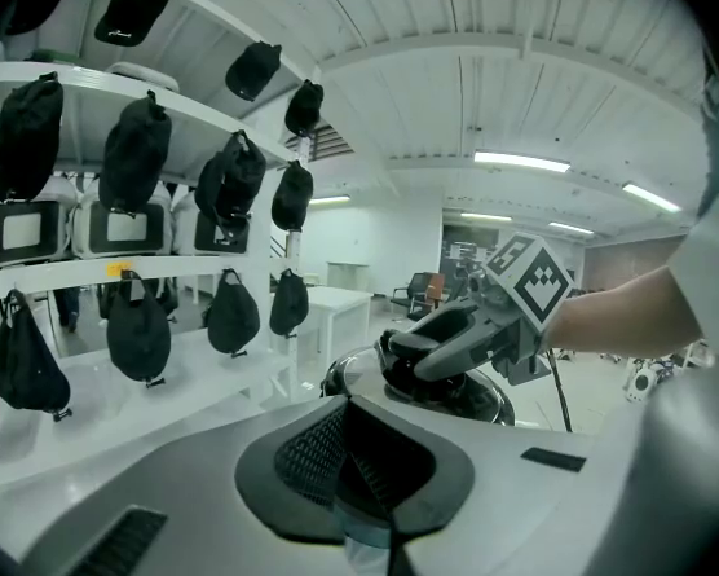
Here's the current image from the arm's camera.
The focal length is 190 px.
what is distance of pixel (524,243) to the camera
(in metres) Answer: 0.17 meters.
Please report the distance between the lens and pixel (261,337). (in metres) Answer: 0.94 meters.
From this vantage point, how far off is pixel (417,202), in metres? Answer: 4.17 meters.
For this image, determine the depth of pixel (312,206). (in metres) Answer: 4.95 meters.
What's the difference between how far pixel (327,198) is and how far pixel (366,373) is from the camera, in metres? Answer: 4.31 meters.
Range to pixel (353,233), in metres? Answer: 4.69 meters.
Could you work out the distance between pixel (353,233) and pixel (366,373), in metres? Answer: 4.67 meters.
